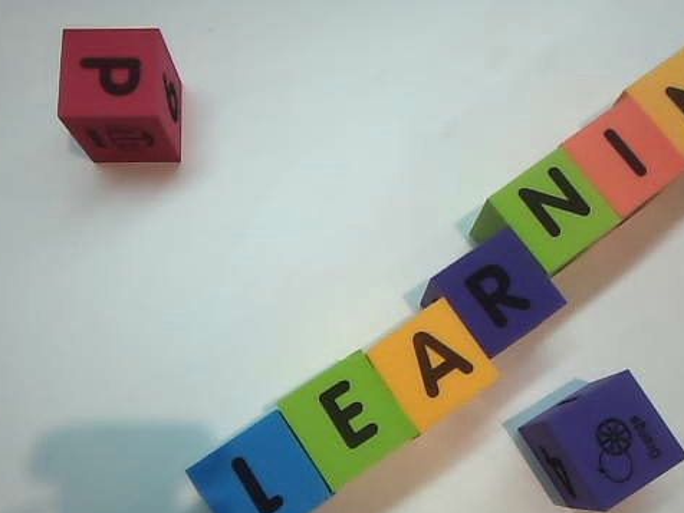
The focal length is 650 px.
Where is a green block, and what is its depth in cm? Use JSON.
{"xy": [345, 416], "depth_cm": 30.5}
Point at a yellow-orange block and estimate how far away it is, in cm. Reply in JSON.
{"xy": [431, 362], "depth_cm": 31.4}
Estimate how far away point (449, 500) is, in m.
0.354
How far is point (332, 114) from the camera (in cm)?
39.2
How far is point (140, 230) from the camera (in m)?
0.372
